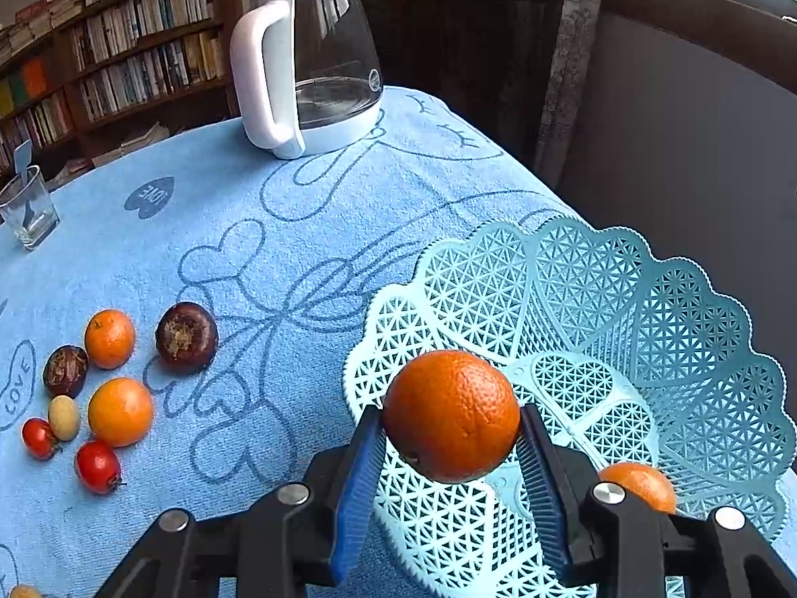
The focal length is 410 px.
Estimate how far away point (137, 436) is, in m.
0.17
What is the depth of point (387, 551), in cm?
16.0
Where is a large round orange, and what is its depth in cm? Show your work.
Pixel: (448, 404)
Endpoints: (402, 369), (502, 461)
Size in the image = sqrt((502 - 402)^2 + (461 - 369)^2) = 136 px
Physical size: about 3.6 cm
Distance from the camera = focal length * physical size / size in the image = 410 * 3.6 / 136 = 10.9 cm
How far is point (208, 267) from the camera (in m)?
0.27
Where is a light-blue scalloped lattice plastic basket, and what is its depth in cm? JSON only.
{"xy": [635, 361], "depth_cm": 22.7}
